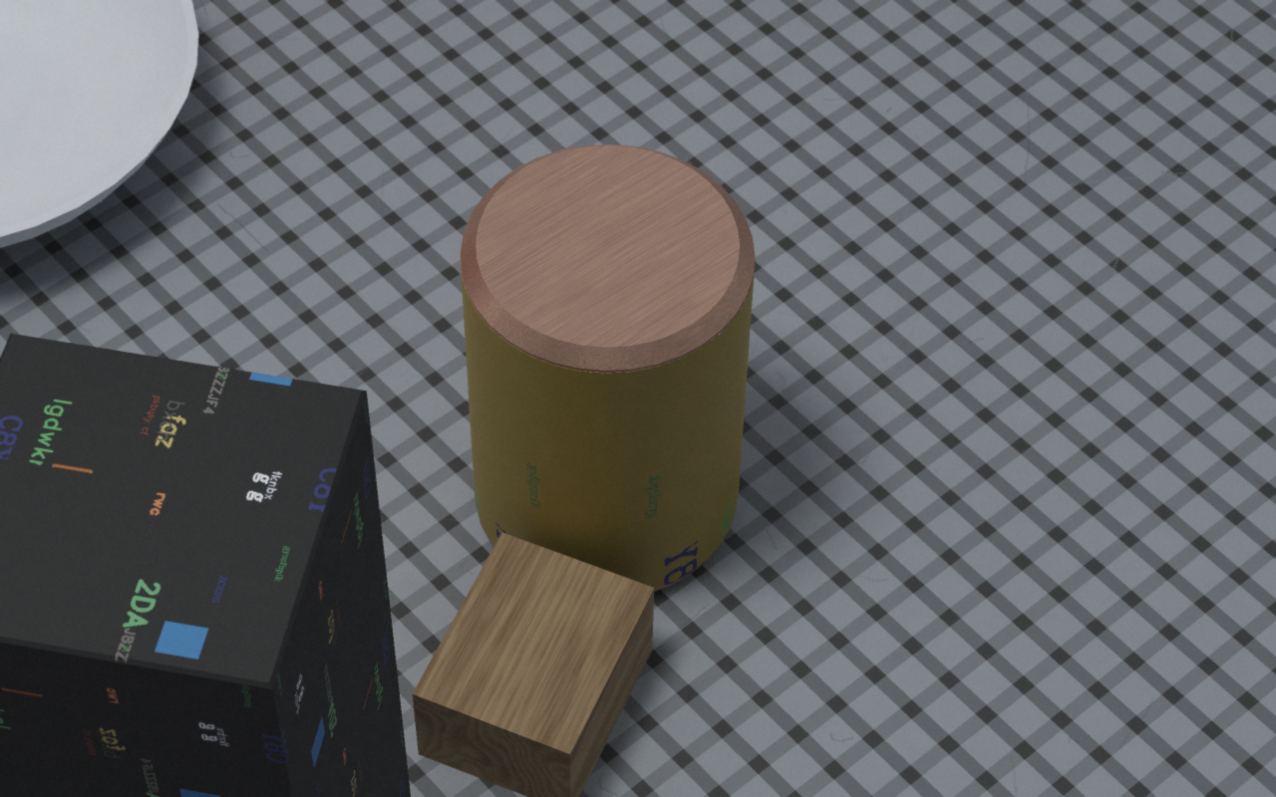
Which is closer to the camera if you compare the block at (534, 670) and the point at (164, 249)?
The block at (534, 670).

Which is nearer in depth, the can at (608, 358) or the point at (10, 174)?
It looks like the can at (608, 358) is nearer.

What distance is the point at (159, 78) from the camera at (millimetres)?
It's about 847 mm away.

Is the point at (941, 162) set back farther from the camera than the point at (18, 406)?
Yes

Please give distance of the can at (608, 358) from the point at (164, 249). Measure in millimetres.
About 212 mm.

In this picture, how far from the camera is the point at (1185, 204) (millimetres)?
848 mm.

